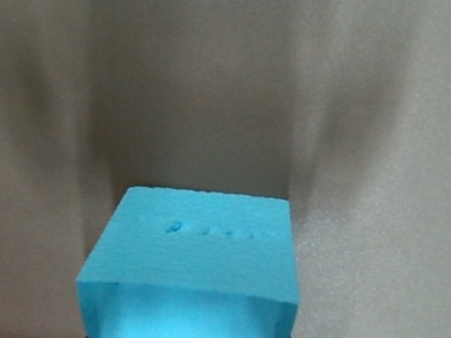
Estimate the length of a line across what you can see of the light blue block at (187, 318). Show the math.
True size ≈ 5.5 cm
Edge pixels: (81, 308), (290, 328)
Apparent size = √((290 - 81)² + (328 - 308)²) = 210 px
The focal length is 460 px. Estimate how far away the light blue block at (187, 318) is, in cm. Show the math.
Depth = focal length × true size / apparent size = 460 × 5.5 / 210 = 12.0 cm
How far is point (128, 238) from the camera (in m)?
0.13
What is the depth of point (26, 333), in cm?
21.2
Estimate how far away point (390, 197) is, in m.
0.16
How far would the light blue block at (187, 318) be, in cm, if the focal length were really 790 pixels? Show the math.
Depth = focal length × true size / apparent size = 790 × 5.5 / 210 = 20.7 cm
